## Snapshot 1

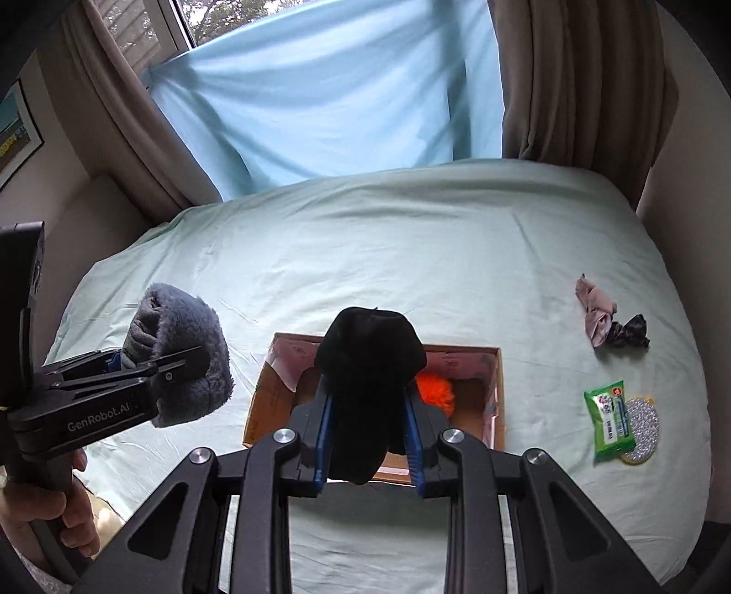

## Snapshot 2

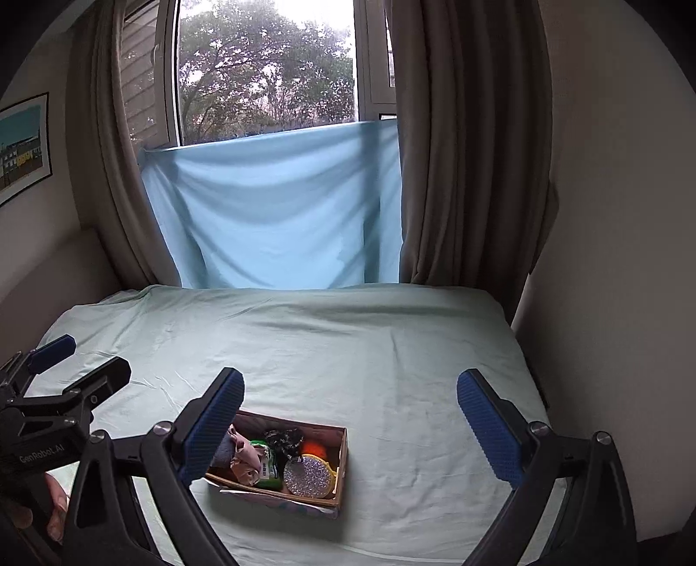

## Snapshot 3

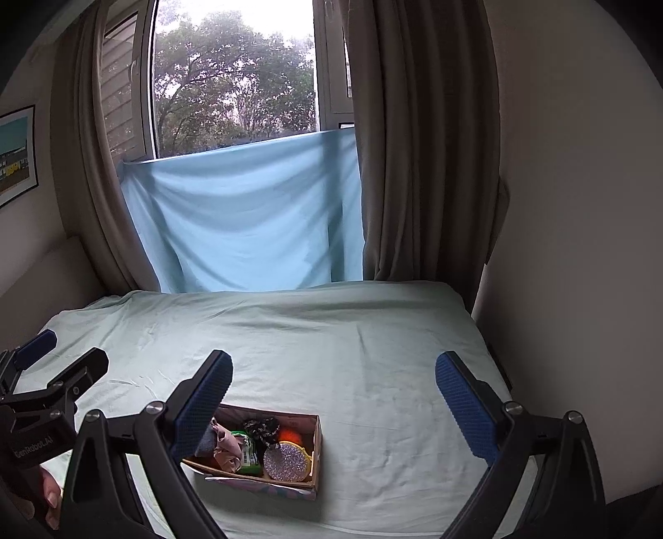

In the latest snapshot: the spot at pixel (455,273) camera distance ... 39 inches
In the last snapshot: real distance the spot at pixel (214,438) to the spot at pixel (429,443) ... 19 inches
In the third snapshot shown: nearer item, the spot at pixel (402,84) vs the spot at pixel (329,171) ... the spot at pixel (402,84)
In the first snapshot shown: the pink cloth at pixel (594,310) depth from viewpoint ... 13 inches
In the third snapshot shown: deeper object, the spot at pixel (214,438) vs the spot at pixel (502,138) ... the spot at pixel (502,138)
